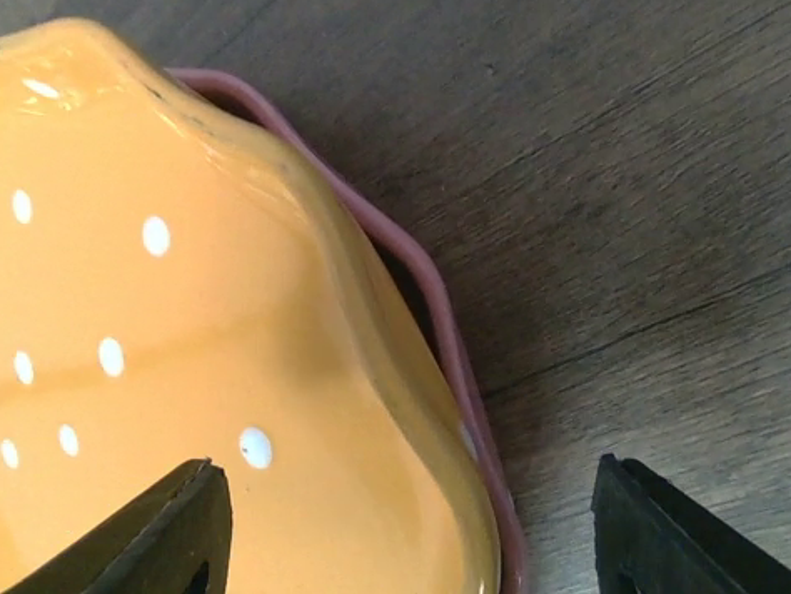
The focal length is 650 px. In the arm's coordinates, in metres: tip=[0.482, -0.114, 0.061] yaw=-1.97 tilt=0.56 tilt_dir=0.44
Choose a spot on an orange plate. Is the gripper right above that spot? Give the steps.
Orange plate: pixel (124, 287)
Where the gripper would land: (494, 422)
Error right in the picture ≈ -0.071 m
Error up in the picture ≈ 0.027 m
Picture right, in the arm's axes = (cos(yaw), sin(yaw)) = (cos(-1.97), sin(-1.97)) = (-0.389, -0.921)
Picture up, in the arm's axes = (-sin(yaw), cos(yaw)) = (0.921, -0.389)
Move = error right × picture right + error up × picture up = -0.071 × (-0.389, -0.921) + 0.027 × (0.921, -0.389) = (0.052, 0.055) m
Target = tip + move = (0.482, -0.114) + (0.052, 0.055) = (0.534, -0.059) m
Length of the move = √(0.052² + 0.055²) = 0.076 m
Lined up (within 0.02 m)? 0.076 ≥ 0.02, so no
